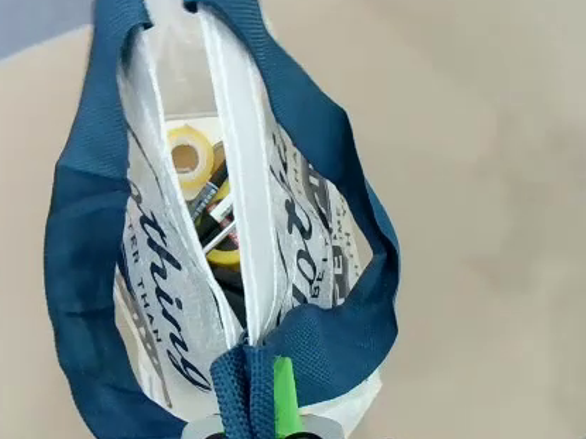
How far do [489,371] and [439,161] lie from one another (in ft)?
0.702

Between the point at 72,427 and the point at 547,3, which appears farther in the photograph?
the point at 547,3

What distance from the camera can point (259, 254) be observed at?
0.119 meters

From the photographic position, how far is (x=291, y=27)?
451 millimetres

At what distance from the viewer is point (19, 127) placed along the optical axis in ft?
1.238

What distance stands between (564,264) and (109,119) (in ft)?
1.709

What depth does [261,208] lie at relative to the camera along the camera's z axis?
0.118 meters

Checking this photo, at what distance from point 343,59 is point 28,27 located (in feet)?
3.328

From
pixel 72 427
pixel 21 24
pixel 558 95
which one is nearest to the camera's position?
pixel 72 427

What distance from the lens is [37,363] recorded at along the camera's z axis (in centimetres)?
36.7

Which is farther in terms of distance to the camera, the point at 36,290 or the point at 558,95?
the point at 558,95

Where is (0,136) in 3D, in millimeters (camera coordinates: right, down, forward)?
(-240, -71, 372)

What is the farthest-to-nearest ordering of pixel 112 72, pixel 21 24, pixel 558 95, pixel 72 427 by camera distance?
pixel 21 24, pixel 558 95, pixel 72 427, pixel 112 72

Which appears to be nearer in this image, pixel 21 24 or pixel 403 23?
pixel 403 23

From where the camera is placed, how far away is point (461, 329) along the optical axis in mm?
468

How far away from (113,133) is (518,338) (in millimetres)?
479

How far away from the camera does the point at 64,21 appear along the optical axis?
1.128 metres

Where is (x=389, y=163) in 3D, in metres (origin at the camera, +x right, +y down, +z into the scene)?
(0.088, -0.052, 0.464)

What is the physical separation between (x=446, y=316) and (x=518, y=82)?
0.265 m

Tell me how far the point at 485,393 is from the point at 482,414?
0.073ft

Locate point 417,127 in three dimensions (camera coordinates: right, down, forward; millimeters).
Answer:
(119, -88, 475)

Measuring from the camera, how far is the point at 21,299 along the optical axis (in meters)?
0.368

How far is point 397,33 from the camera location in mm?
481
